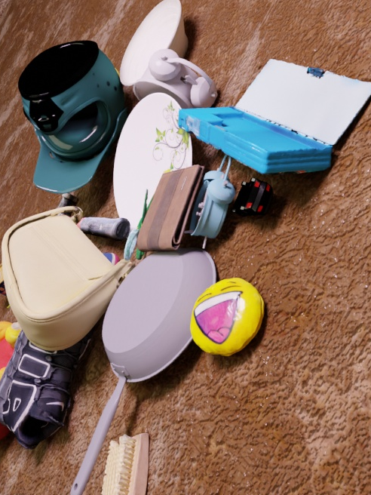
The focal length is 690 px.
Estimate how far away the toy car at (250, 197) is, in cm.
84.4
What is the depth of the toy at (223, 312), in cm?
79.0
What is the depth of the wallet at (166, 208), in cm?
93.5
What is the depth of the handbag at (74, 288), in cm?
103.8
